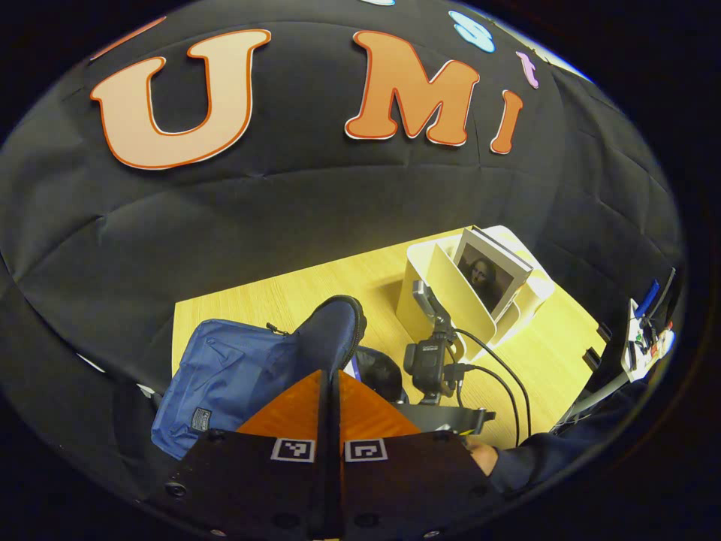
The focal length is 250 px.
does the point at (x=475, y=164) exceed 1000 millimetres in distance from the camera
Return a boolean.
false

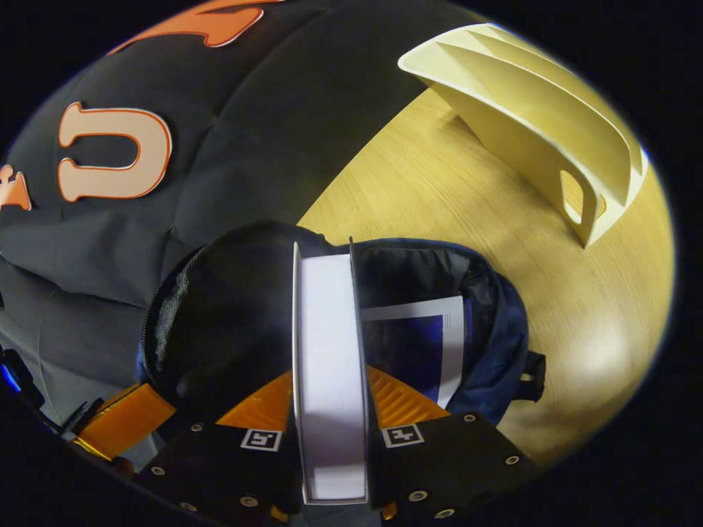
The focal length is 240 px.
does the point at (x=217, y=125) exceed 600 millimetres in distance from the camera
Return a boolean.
false

